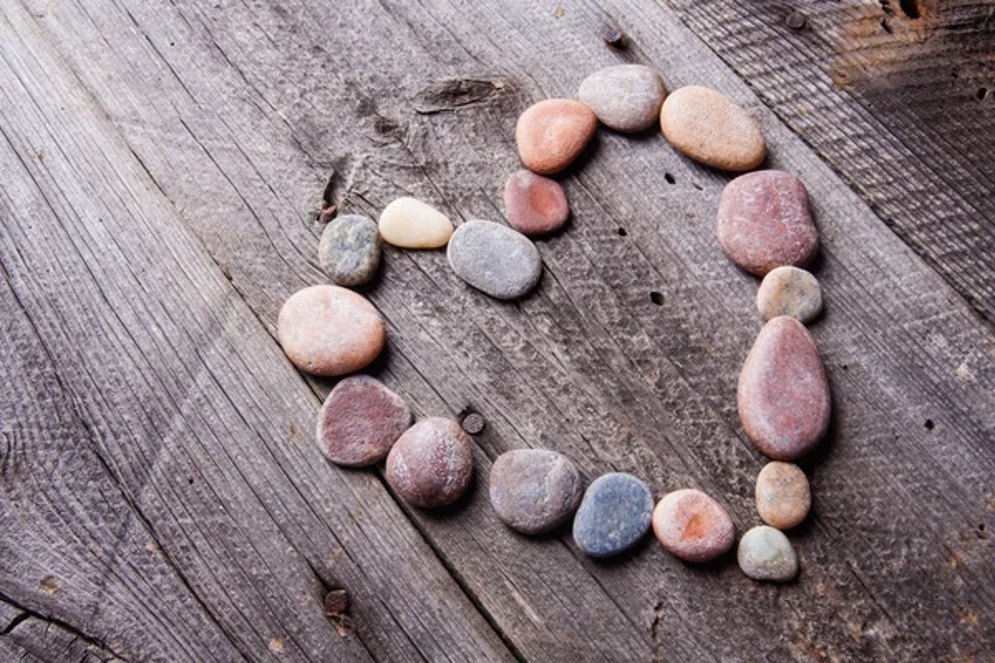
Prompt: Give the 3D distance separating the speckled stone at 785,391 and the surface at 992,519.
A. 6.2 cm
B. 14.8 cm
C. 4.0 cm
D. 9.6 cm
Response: D

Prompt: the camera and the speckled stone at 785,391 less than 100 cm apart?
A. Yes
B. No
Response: A

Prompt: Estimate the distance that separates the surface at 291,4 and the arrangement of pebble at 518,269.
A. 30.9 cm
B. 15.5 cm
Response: B

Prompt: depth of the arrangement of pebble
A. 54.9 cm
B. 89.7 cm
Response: A

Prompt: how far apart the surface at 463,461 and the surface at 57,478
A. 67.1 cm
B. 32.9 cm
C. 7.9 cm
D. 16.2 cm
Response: D

